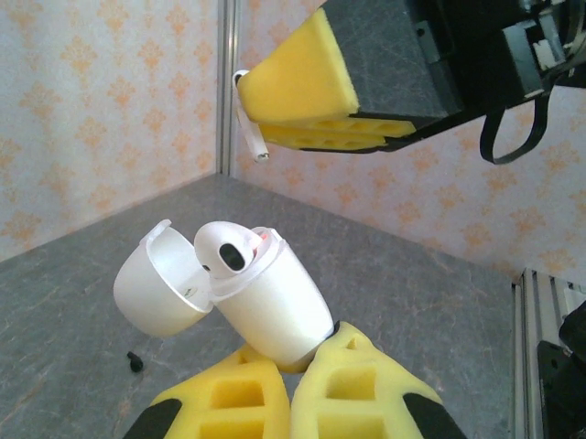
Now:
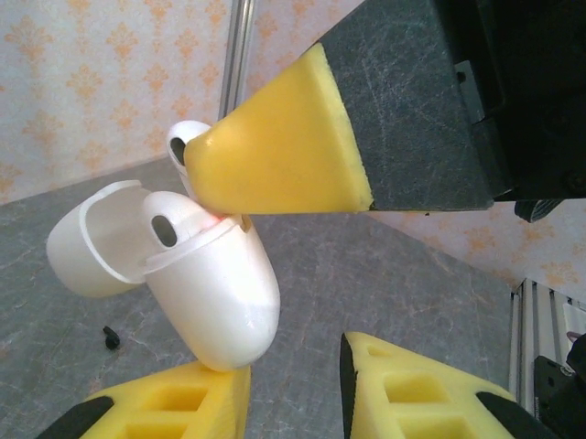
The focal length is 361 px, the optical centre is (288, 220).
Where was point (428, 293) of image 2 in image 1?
[429, 292]
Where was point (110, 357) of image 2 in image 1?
[135, 379]
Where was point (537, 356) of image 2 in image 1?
[540, 341]
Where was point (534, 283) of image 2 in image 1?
[534, 272]
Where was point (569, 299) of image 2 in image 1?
[570, 284]
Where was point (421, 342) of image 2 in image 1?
[425, 339]
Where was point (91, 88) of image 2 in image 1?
[96, 136]
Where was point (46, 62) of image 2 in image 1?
[56, 119]
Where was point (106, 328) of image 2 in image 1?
[130, 354]
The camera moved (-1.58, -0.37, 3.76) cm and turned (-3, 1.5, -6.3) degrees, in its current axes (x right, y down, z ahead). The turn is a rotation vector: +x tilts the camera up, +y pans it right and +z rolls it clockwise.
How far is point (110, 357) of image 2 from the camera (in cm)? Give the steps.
In image 1: (135, 379)
Lens distortion: small
With the camera's turn undone = (135, 379) rotated by (3, -1.5, 6.3) degrees = (112, 341)
Disparity in y = 341 - 357 = -16 px
Pixels from centre = 341 - 220 = 121 px
Depth = (focal length · move down - pixels from centre · move ahead) / disparity = (361 · (-0.37) - 121 · 3.76) / (-16) = (-133.57 - 454.96) / (-16) = -588.53 / (-16) = 36.8 cm
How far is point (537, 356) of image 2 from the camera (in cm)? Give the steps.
In image 1: (540, 341)
Lens distortion: small
With the camera's turn undone = (540, 341) rotated by (3, -1.5, 6.3) degrees = (509, 344)
Disparity in x = 509 - 537 = -28 px
Pixels from centre = 509 - 288 = 221 px
Depth = (focal length · move right - pixels from centre · move ahead) / disparity = (361 · (-1.58) - 221 · 3.76) / (-28) = (-570.38 - 830.96) / (-28) = -1401.34 / (-28) = 50.0 cm
